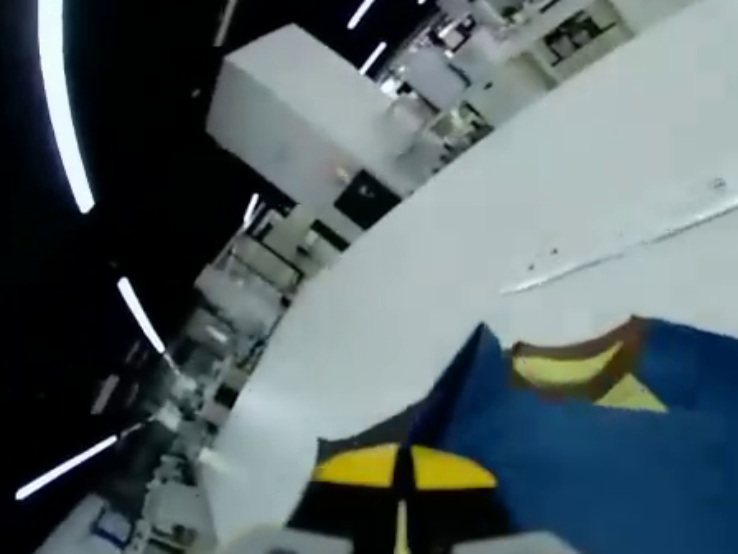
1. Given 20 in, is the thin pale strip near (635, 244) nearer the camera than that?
Yes
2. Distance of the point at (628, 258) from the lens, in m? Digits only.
0.24
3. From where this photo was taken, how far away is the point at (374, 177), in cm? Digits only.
258
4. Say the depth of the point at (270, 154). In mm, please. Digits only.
2957
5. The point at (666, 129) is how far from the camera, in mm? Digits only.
266
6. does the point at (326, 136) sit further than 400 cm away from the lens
No
